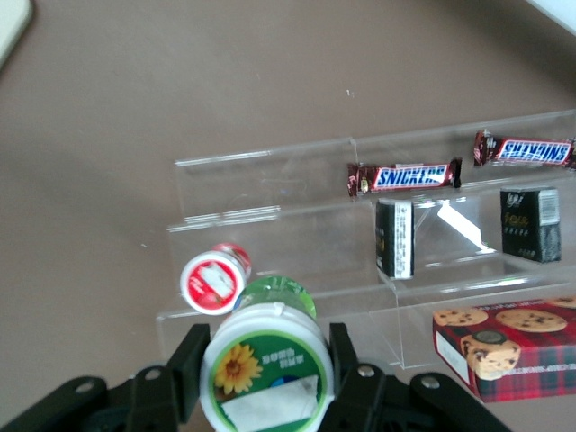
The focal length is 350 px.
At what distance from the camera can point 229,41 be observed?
461 millimetres

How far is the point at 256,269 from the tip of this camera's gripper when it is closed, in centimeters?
32.6

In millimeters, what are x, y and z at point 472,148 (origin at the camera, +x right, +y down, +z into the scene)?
(247, -93, 473)

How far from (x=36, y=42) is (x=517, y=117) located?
2.157ft

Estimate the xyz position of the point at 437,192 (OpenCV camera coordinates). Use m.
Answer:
(0.197, -0.033, 0.467)

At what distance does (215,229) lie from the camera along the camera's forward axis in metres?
0.475

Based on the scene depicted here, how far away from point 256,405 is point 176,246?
1.213 feet

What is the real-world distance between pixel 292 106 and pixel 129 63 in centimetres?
22.7

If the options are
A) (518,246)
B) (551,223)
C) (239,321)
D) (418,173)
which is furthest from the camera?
(418,173)

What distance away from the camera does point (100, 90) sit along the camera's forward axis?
46.3 cm

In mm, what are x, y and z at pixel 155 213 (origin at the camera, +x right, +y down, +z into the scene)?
(-187, -4, 473)

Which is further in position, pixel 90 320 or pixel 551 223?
pixel 90 320

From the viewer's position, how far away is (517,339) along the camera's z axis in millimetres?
261

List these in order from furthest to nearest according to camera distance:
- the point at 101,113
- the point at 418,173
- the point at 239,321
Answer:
the point at 101,113 → the point at 418,173 → the point at 239,321

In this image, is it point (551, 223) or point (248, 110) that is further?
point (248, 110)

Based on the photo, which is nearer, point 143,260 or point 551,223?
point 551,223

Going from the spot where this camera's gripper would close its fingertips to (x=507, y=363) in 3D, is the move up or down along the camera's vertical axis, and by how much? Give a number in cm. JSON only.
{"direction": "down", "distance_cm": 5.4}

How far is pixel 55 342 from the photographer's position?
0.480m

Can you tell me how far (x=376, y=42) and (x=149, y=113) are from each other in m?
0.320

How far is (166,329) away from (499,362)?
397mm

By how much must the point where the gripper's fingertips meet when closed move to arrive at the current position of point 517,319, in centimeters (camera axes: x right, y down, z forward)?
(20.2, 3.4, 13.8)

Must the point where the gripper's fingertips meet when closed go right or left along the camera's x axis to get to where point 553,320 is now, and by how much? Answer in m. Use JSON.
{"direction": "right", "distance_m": 0.224}

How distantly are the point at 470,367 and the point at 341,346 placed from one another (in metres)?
0.194

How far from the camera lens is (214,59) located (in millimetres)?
462

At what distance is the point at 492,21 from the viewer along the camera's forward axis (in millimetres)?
464

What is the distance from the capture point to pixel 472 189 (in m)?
0.471

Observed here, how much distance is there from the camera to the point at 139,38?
460 millimetres
